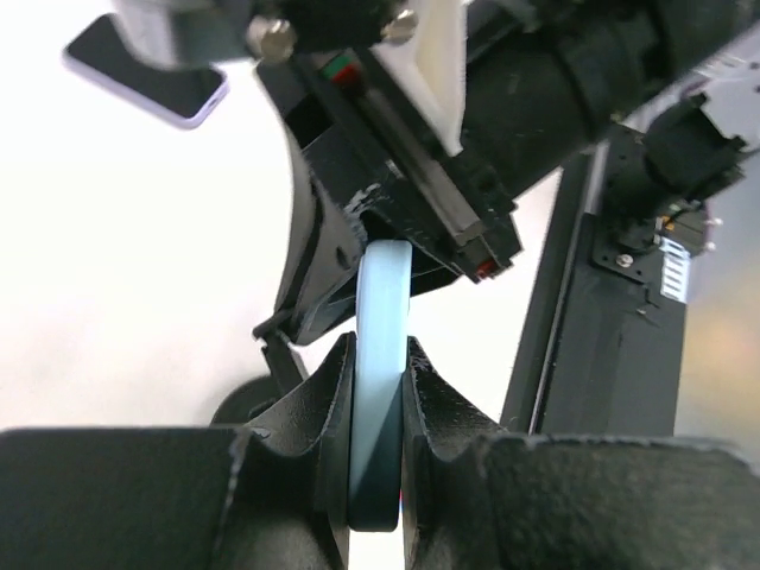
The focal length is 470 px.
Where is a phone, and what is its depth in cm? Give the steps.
Pixel: (127, 82)
Edge pixels: (78, 36), (214, 107)
Size in pixels = sqrt((214 - 78)^2 + (107 - 36)^2) = 153 px
Actual size ≈ 14.7 cm
Distance from the camera = focal length * actual size / size in pixels = 470 * 14.7 / 153 = 45.2 cm
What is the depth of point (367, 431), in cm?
10.4
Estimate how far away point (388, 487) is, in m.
0.102
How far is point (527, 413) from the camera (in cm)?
41.1
